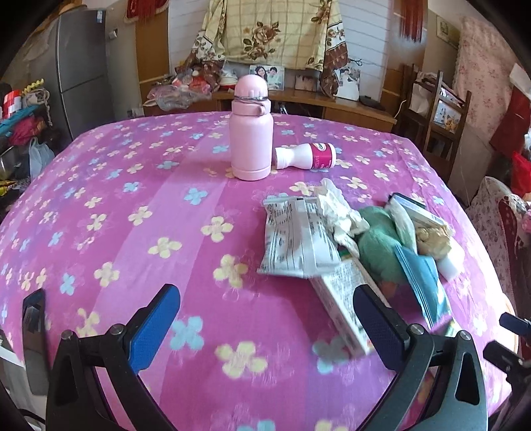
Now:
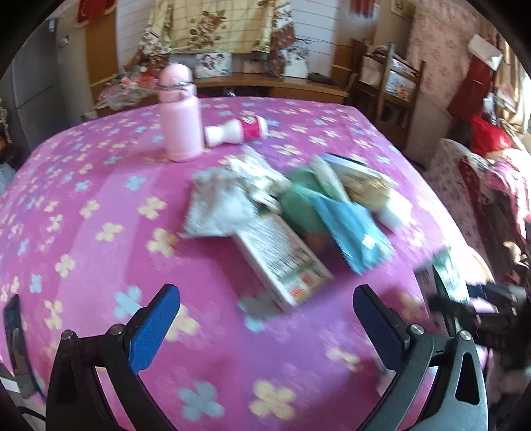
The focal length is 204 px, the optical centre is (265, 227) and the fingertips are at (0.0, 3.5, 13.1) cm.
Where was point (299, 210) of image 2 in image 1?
[379, 257]
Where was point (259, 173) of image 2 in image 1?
[342, 212]
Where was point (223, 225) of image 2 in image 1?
[307, 266]
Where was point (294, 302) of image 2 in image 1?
[368, 351]
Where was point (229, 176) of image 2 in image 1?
[308, 209]
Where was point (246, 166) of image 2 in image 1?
[330, 203]
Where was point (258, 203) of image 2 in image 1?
[339, 245]
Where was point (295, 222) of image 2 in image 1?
[372, 267]
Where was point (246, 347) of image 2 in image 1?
[313, 388]
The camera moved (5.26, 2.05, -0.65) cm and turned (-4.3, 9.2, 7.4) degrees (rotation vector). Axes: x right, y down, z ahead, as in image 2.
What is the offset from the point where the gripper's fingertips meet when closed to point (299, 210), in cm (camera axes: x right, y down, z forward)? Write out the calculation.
Match in image 1: (379, 257)
Lens distortion: too large to triangulate
Estimated depth ≈ 20.2 cm
Right of the camera = (x - centre x) × depth / focal length = (299 - 265) × 20.2 / 204 = 3.4 cm
Down from the camera = (y - centre y) × depth / focal length = (210 - 227) × 20.2 / 204 = -1.7 cm
Offset = (right, down, depth) - fingertips = (3.4, -1.7, 20.2) - (0.0, 3.5, 13.1) = (3.4, -5.2, 7.1) cm
Is that point where the fingertips would close? no
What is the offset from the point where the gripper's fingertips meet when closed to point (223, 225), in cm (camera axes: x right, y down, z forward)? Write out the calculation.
Match in image 1: (307, 266)
Lens distortion: small
With the camera's turn undone = (307, 266) rotated by (4.3, -9.2, -7.4) degrees = (277, 246)
Parallax in x = 277 - 223 = 54 px
Pixels from centre = 277 - 265 = 12 px
Depth = (focal length × move right - pixels from centre × move ahead) / parallax = (204 × 5.26 - 12 × (-0.65)) / 54 = (1073.04 - (-7.8)) / 54 = 1080.84 / 54 = 20.0 cm
Right of the camera = (x - centre x) × depth / focal length = (223 - 265) × 20.0 / 204 = -4.1 cm
Down from the camera = (y - centre y) × depth / focal length = (225 - 227) × 20.0 / 204 = -0.2 cm
Offset = (right, down, depth) - fingertips = (-4.1, -0.2, 20.0) - (0.0, 3.5, 13.1) = (-4.1, -3.7, 6.9) cm
Is that point where the fingertips would close? no
